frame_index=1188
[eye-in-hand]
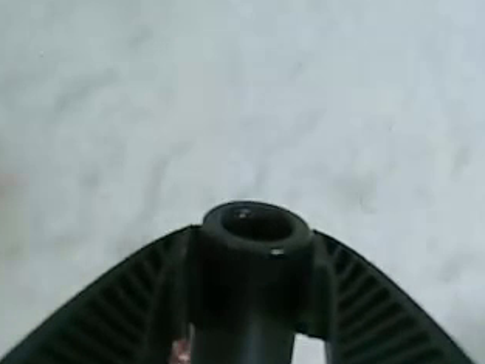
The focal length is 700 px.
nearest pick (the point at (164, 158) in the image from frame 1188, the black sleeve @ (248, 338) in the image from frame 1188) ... The black sleeve @ (248, 338) in the image from frame 1188
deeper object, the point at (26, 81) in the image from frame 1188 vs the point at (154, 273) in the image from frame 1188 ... The point at (26, 81) in the image from frame 1188
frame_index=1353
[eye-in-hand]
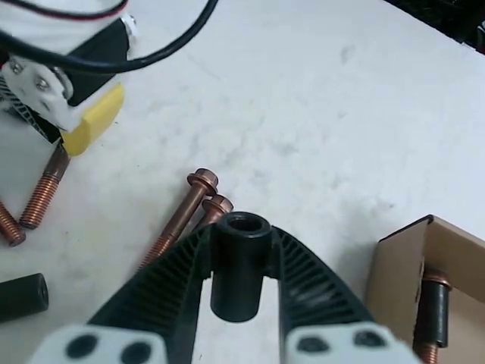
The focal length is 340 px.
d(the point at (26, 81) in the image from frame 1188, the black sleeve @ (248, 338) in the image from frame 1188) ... 13.0 centimetres
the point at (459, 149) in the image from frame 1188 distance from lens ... 22.8 centimetres
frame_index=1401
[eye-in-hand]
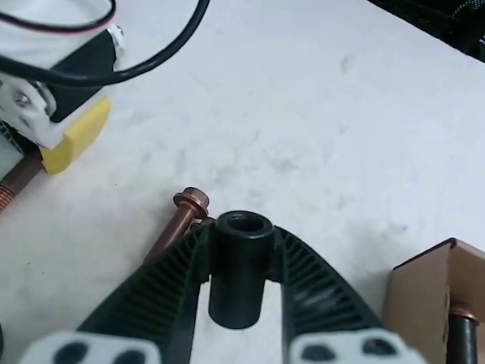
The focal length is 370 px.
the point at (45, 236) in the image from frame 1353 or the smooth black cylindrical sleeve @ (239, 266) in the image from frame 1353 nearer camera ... The smooth black cylindrical sleeve @ (239, 266) in the image from frame 1353
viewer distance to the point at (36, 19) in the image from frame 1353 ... 11.1 centimetres
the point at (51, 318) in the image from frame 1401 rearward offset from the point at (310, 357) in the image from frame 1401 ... 8.6 centimetres
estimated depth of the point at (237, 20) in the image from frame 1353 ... 30.1 centimetres
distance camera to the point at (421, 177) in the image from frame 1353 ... 27.8 centimetres
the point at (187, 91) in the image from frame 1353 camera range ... 24.9 centimetres
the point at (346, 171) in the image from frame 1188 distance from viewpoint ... 22.9 centimetres
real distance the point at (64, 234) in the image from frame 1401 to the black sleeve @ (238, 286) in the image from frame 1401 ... 9.9 centimetres
